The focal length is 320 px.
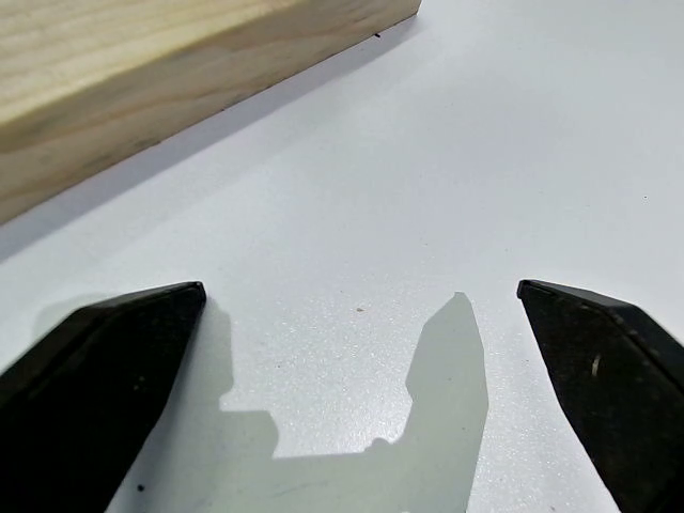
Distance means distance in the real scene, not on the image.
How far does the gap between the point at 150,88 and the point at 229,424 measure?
0.348 feet

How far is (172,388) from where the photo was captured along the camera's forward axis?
91mm

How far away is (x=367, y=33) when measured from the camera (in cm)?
16.0

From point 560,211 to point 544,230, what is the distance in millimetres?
15

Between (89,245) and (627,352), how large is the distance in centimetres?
14.2

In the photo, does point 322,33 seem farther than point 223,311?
Yes

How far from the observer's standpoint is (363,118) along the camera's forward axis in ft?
0.469

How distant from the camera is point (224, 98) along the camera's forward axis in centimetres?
12.8

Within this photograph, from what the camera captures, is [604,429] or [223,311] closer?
[604,429]

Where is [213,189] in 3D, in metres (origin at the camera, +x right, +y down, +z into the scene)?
(-0.052, -0.030, 0.117)

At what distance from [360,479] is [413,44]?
0.193m

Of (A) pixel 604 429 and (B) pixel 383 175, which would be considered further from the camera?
(B) pixel 383 175

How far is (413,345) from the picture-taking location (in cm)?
10.8

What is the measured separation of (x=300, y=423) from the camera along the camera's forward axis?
93 mm

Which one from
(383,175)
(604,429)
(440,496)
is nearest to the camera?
(604,429)

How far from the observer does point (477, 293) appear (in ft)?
0.385

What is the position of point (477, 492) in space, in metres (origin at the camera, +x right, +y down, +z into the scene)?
(0.035, 0.063, 0.093)

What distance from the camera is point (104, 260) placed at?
0.102 m

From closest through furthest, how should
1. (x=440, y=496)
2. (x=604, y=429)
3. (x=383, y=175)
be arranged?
(x=604, y=429) < (x=440, y=496) < (x=383, y=175)

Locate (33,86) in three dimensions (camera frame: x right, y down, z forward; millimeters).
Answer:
(-87, -50, 86)

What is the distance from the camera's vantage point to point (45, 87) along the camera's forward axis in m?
0.086

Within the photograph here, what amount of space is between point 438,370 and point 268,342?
0.181 ft

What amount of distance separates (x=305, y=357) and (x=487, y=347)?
6.2 cm
